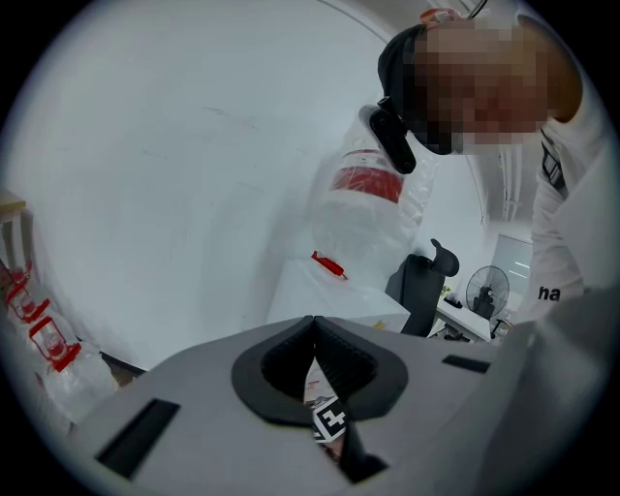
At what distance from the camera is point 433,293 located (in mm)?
721

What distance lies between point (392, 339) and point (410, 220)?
10.15 inches

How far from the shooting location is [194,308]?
36.6 centimetres

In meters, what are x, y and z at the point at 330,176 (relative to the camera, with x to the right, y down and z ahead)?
(0.061, -0.215, 0.422)

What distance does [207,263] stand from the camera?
0.357 m

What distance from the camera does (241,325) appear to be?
0.439m

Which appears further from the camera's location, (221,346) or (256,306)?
(256,306)

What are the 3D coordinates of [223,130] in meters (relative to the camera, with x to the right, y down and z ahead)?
(-0.226, -0.300, 0.283)

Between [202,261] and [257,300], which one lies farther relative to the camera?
[257,300]

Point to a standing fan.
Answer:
[488,287]

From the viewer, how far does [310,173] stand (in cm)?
39.9

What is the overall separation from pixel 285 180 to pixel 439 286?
1.066 meters

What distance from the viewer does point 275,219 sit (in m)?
0.398

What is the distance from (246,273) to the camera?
405mm

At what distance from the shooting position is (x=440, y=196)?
2.375 feet

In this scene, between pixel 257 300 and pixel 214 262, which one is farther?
pixel 257 300

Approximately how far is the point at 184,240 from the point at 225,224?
12.4cm

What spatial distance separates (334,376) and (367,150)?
344 millimetres
